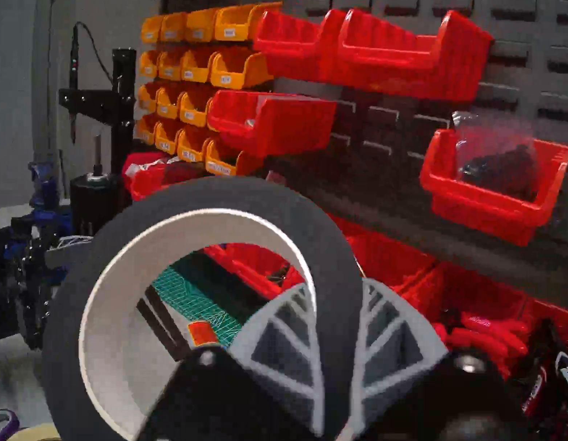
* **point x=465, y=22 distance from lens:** 26.6cm
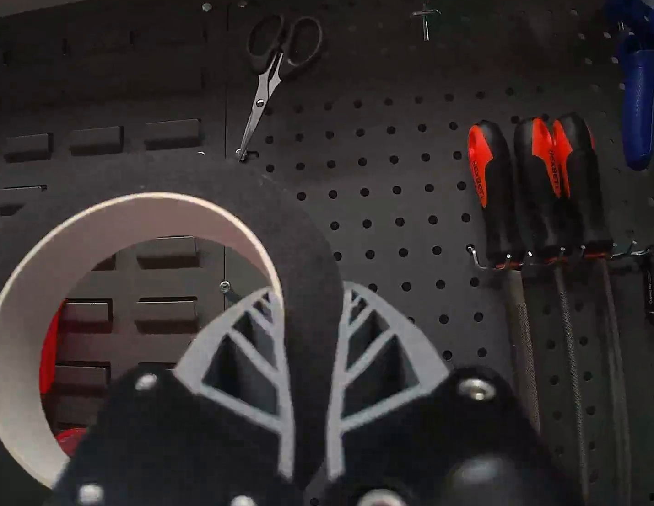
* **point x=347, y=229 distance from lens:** 35.0cm
